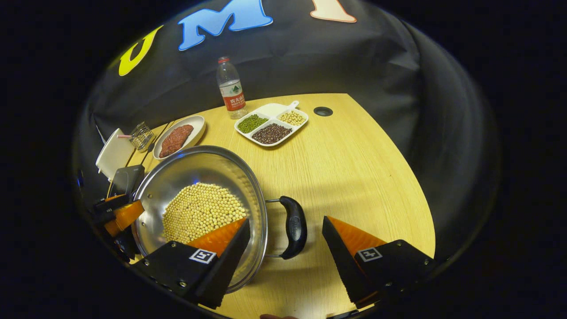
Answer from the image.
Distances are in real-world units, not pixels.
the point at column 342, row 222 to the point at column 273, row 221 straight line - 10.4 centimetres
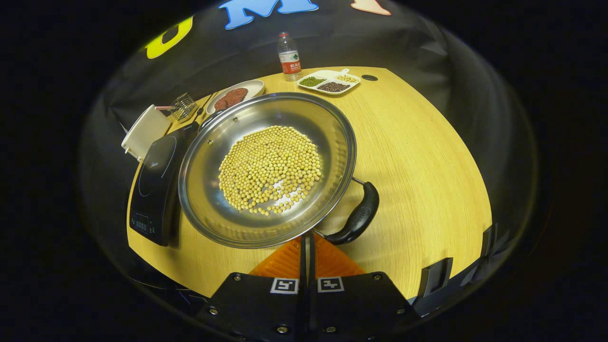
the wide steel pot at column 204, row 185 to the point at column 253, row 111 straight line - 16.7 centimetres
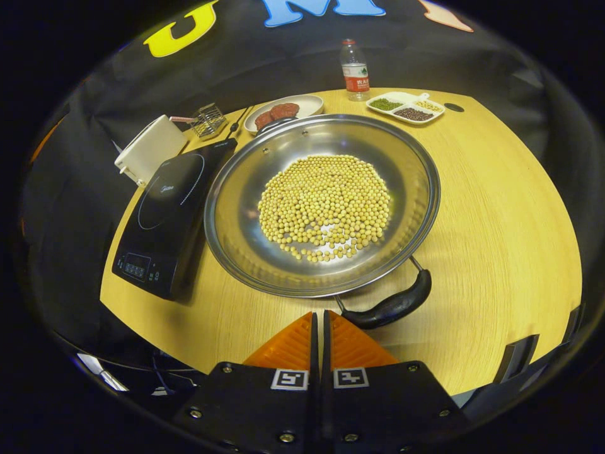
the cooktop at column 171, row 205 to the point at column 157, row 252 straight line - 9.9 centimetres
